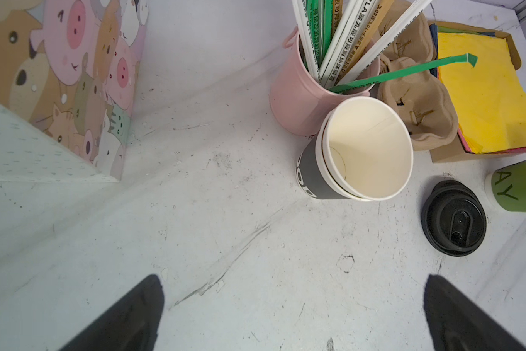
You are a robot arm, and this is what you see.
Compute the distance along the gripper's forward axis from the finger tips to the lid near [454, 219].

Approx. 212 mm.

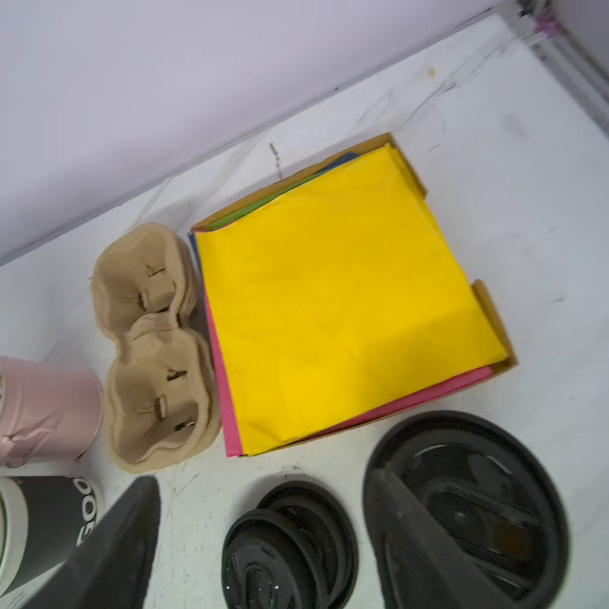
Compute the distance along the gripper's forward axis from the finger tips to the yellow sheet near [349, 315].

Approx. 176 mm.

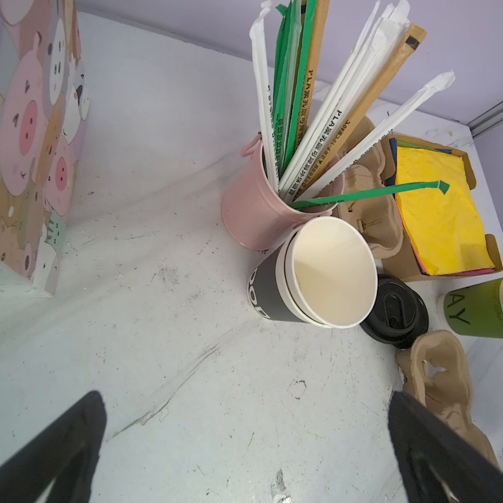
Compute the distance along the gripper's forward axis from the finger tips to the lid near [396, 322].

Approx. 232 mm.

